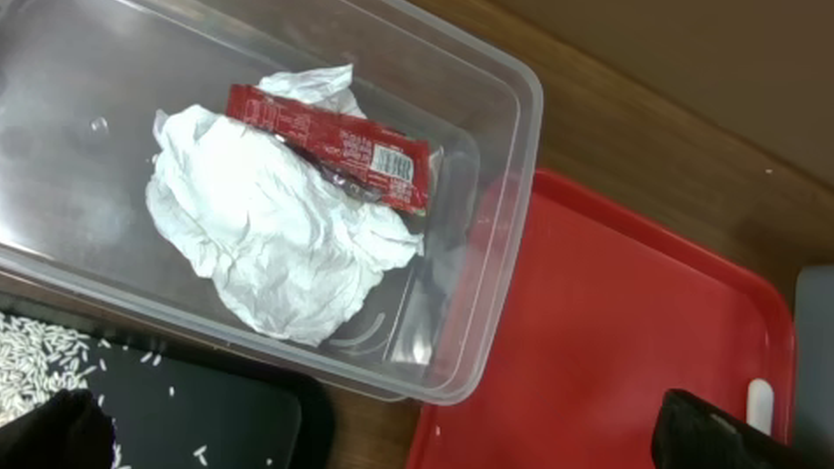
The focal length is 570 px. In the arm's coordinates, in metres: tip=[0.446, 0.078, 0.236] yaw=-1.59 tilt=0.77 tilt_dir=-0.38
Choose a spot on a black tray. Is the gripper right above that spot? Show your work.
Black tray: at (247, 408)
Spot straight below the gripper: (239, 382)
Gap right in the picture ≈ 0.005 m
Gap up in the picture ≈ -0.014 m
Picture right, in the arm's axes = (cos(yaw), sin(yaw)) = (cos(-1.59), sin(-1.59)) = (-0.019, -1.000)
Picture up, in the arm's axes = (-sin(yaw), cos(yaw)) = (1.000, -0.019)
Move = gap right · picture right + gap up · picture up = 0.005 · (-0.019, -1.000) + (-0.014) · (1.000, -0.019) = (-0.014, -0.005) m
New position = tip + move = (0.446, 0.078) + (-0.014, -0.005) = (0.432, 0.073) m
Distance to move = √((-0.014)² + (-0.005)²) = 0.015 m
Lined up (within 0.02 m)? 0.015 < 0.02, so yes
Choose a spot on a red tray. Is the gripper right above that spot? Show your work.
Red tray: at (640, 319)
Spot straight below the gripper: (239, 382)
Gap right in the picture ≈ 0.287 m
Gap up in the picture ≈ 0.045 m
Picture right, in the arm's axes = (cos(yaw), sin(yaw)) = (cos(-1.59), sin(-1.59)) = (-0.019, -1.000)
Picture up, in the arm's axes = (-sin(yaw), cos(yaw)) = (1.000, -0.019)
Move = gap right · picture right + gap up · picture up = 0.287 · (-0.019, -1.000) + 0.045 · (1.000, -0.019) = (0.040, -0.288) m
New position = tip + move = (0.446, 0.078) + (0.040, -0.288) = (0.486, -0.210) m
Distance to move = √(0.040² + (-0.288)²) = 0.291 m
Lined up (within 0.02 m)? 0.291 ≥ 0.02, so no
